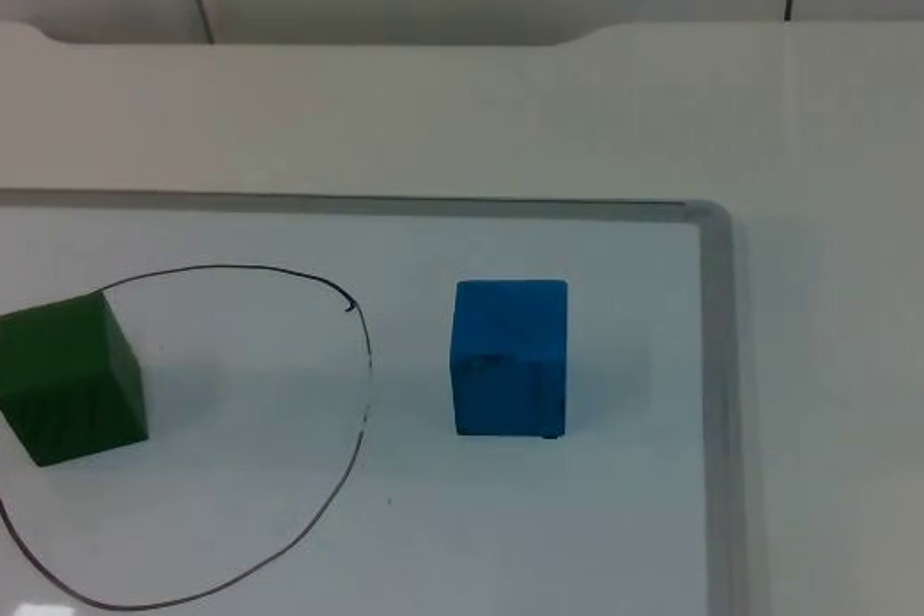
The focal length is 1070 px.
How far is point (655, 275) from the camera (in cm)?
55.2
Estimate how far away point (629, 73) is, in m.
0.682
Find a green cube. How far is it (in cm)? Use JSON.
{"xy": [71, 379], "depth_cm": 45.1}
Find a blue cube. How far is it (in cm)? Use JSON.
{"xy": [510, 360], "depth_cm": 44.8}
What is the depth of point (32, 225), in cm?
59.8
